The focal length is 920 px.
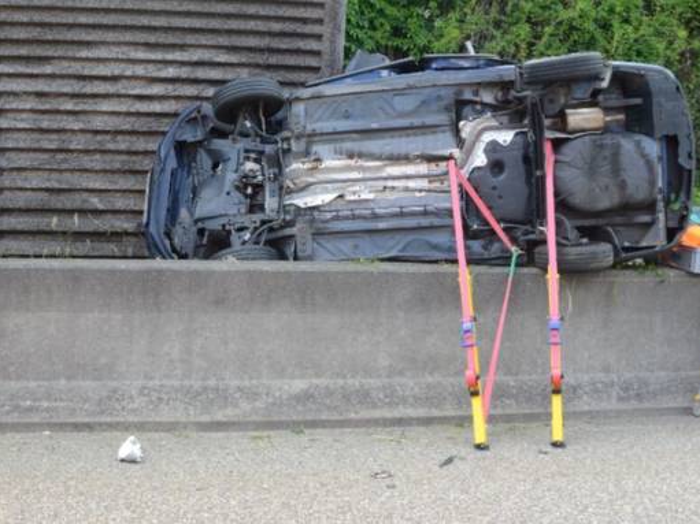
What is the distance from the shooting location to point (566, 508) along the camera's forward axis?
4541 mm

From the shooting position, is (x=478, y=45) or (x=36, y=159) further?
(x=478, y=45)

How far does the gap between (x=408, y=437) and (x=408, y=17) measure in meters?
4.56

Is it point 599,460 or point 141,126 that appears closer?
point 599,460

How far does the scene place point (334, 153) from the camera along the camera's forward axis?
6.56 meters

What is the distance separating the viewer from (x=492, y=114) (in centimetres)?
649

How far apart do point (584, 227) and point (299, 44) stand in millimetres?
2841

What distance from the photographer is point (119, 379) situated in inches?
223

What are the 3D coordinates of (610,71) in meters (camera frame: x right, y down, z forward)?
(1.72, -1.26, 6.19)

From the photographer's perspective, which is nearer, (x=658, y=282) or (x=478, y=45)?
(x=658, y=282)

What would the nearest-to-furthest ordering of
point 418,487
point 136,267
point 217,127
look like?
point 418,487
point 136,267
point 217,127

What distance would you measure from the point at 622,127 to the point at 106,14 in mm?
4095

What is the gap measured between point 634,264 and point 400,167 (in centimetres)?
181

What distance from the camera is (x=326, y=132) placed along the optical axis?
6.55 metres

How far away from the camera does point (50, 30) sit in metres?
7.29

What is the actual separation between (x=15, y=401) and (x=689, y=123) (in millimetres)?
4793

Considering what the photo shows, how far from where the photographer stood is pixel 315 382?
5.86 meters

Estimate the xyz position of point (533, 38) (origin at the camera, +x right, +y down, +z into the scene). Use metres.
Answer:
(1.70, -2.08, 8.67)

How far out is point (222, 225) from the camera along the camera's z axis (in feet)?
21.9

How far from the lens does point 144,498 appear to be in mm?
4462

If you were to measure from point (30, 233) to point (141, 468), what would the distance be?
10.3ft

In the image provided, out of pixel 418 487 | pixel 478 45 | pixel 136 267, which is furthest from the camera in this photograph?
pixel 478 45

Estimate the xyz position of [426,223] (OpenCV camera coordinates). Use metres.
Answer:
(0.53, -0.27, 6.46)
